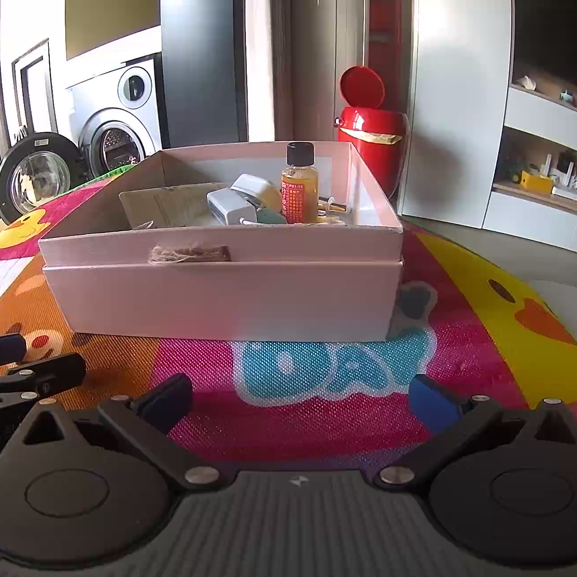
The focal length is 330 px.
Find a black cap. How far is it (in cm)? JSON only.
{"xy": [300, 154], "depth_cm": 22.7}
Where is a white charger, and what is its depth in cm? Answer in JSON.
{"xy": [231, 205], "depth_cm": 22.5}
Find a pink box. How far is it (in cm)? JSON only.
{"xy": [225, 293], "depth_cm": 15.8}
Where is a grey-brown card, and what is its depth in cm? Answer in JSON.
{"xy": [165, 207], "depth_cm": 23.3}
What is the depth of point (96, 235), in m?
0.141
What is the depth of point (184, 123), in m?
1.097
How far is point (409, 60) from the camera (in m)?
1.243
